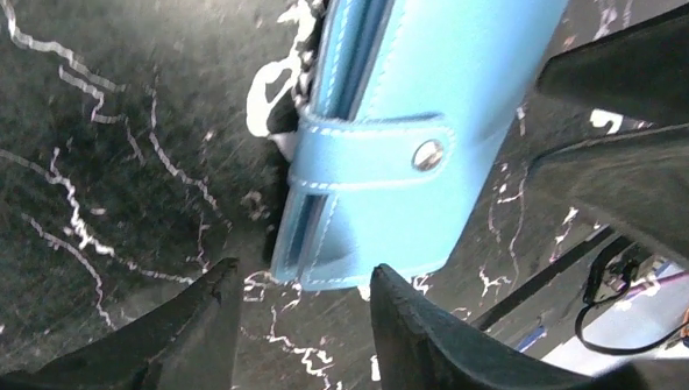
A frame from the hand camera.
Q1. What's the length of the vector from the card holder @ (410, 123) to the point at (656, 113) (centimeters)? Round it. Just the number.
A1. 10

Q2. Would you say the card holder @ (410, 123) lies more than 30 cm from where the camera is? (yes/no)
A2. No

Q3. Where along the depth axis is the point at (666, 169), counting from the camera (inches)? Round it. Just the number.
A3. 5

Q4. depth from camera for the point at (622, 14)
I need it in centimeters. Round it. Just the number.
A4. 20

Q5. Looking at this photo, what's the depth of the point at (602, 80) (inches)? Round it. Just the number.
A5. 7

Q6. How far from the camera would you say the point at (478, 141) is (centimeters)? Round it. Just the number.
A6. 16

